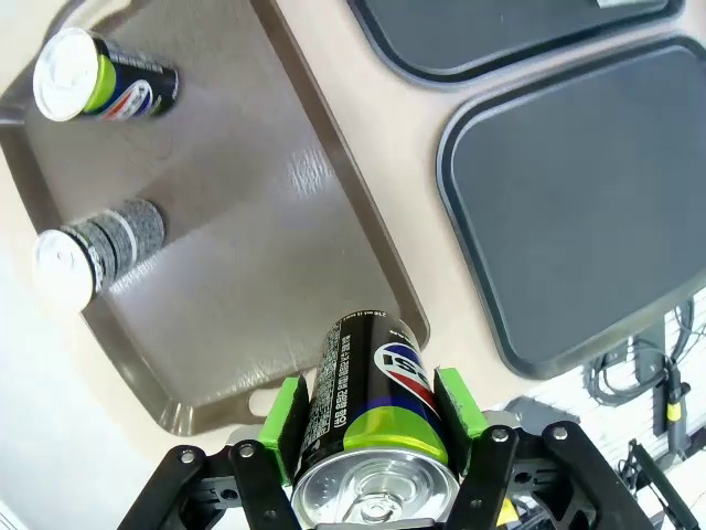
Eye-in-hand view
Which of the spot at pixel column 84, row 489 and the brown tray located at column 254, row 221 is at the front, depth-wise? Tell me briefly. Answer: The nearer one is the brown tray located at column 254, row 221.
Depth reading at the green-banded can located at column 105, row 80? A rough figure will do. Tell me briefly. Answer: The camera is 16cm from the green-banded can located at column 105, row 80.
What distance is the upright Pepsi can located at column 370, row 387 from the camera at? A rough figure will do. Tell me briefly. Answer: About 12cm from the camera.
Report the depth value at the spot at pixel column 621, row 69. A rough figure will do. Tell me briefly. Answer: Estimated at 26cm.
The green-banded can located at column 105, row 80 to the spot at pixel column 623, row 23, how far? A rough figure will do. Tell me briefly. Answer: approx 40cm
